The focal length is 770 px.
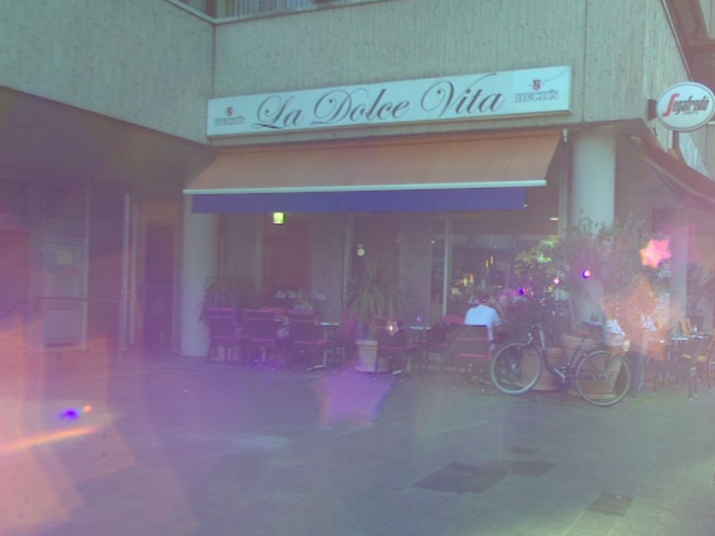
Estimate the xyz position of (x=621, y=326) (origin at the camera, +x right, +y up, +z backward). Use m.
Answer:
(3.18, -0.68, -8.98)

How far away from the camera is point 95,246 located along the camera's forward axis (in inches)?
589

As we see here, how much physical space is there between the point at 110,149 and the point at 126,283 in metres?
2.42

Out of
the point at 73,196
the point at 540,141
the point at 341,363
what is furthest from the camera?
the point at 73,196

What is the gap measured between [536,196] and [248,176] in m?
5.21

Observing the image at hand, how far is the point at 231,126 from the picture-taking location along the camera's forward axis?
41.8ft

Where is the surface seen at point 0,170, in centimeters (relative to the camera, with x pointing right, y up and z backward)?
(-574, 151, -1340)

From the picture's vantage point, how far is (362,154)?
11.6 m

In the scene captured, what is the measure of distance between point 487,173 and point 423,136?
1621 millimetres

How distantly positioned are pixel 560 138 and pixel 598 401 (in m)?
4.14

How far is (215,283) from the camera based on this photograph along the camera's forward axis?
1365 centimetres

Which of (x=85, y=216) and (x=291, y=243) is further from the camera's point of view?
(x=291, y=243)

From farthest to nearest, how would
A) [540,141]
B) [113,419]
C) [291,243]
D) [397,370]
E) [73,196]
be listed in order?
[291,243]
[73,196]
[397,370]
[540,141]
[113,419]

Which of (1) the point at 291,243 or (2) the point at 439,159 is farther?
(1) the point at 291,243

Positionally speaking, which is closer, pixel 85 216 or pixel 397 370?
pixel 397 370

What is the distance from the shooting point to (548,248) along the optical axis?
33.2 ft

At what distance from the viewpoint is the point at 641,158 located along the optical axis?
12.8m

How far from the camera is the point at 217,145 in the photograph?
13280 millimetres

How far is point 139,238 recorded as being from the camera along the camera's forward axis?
18803 millimetres

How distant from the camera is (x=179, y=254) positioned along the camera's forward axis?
49.1 ft

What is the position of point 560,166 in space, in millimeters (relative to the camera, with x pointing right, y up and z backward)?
(3049, 1462, -11367)

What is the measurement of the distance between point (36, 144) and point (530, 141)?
25.5 feet

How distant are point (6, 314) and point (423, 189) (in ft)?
31.1
